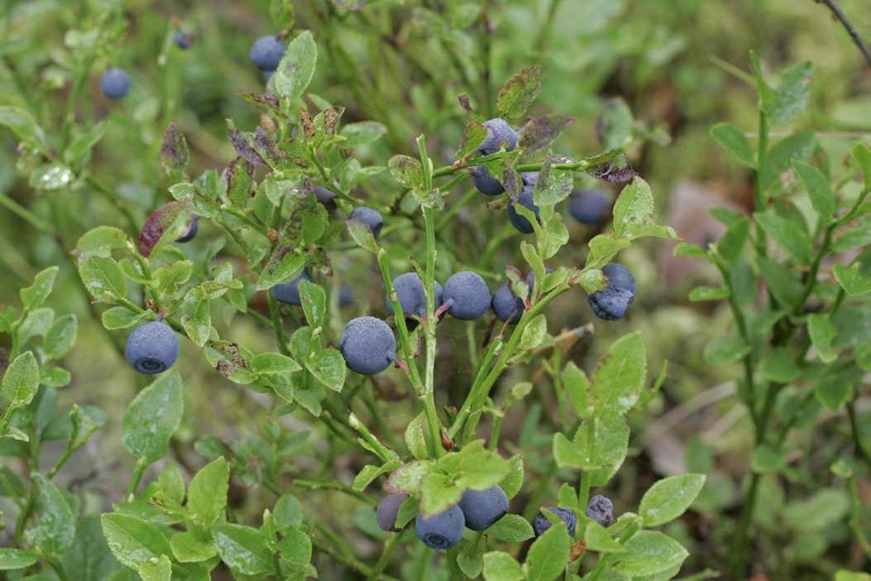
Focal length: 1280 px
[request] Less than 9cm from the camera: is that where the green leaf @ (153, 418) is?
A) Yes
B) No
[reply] B) No
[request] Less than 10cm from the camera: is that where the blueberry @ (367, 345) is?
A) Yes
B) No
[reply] B) No
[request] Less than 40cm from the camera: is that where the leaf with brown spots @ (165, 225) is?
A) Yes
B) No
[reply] A) Yes
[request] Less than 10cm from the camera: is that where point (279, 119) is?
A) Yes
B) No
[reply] B) No
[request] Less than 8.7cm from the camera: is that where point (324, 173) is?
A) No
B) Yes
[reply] A) No
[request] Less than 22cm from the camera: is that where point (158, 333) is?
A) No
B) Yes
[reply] B) Yes
